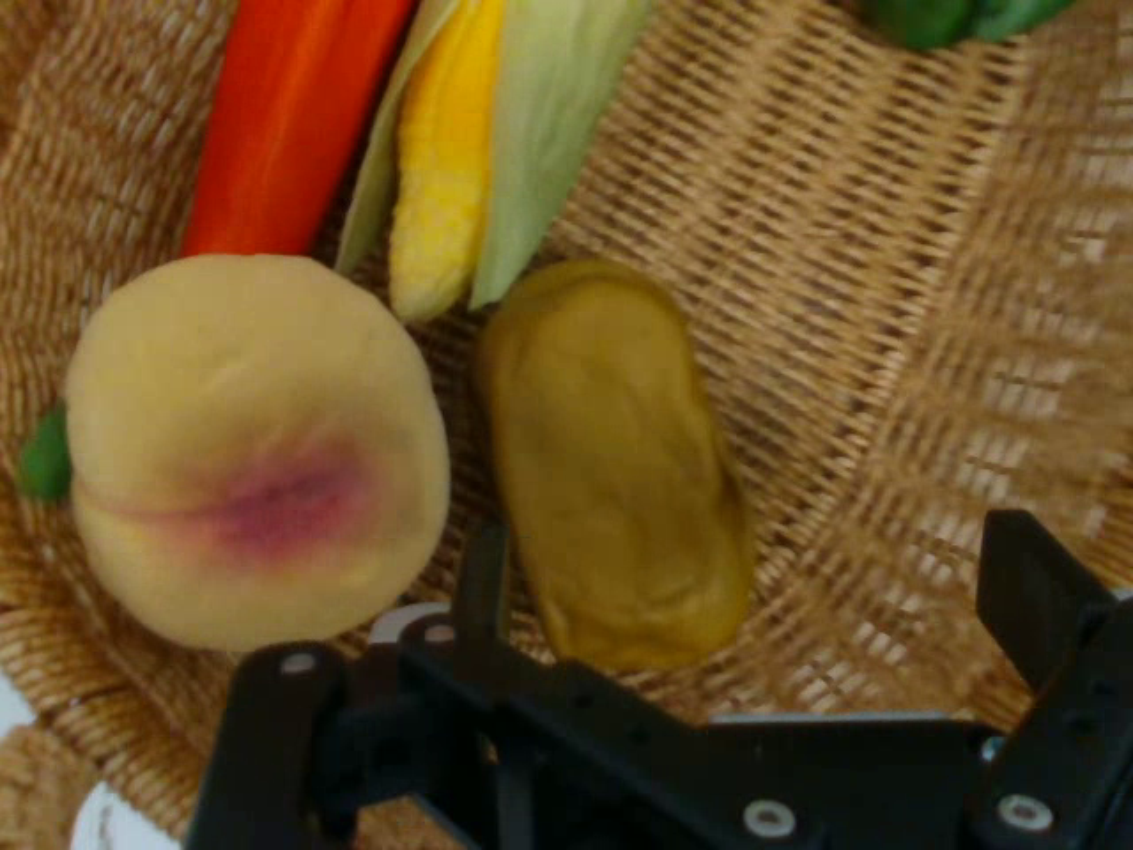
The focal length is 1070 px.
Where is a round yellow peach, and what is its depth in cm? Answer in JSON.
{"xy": [257, 445], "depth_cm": 19.5}
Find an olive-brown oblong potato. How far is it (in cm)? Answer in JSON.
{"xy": [613, 463], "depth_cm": 24.5}
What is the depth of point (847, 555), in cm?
28.0
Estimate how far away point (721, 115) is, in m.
0.292
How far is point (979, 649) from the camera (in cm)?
27.7
